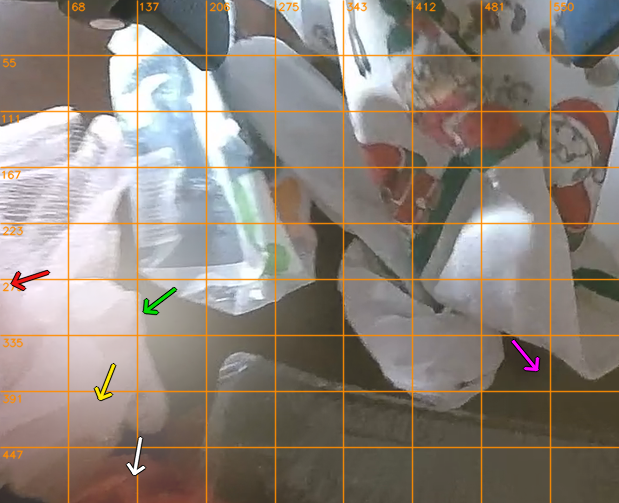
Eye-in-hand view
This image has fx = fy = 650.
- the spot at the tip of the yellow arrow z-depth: 17 cm.
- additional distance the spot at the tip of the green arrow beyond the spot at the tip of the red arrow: 6 cm.
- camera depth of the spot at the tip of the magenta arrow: 21 cm.
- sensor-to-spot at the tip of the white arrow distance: 18 cm.
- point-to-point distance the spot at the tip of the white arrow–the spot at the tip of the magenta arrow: 14 cm.
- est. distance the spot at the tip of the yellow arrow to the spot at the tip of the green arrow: 6 cm.
